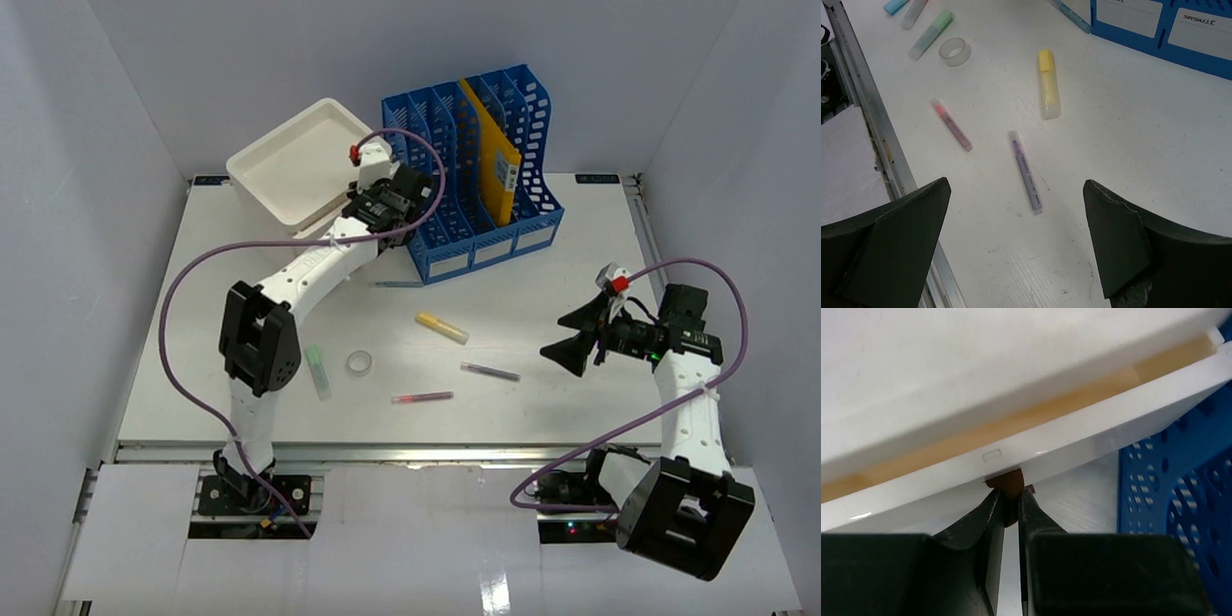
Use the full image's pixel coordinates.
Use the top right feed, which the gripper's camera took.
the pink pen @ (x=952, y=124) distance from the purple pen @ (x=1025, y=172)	14.4cm
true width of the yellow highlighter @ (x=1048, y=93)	2.5cm
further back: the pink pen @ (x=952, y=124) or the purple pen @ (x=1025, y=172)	the pink pen
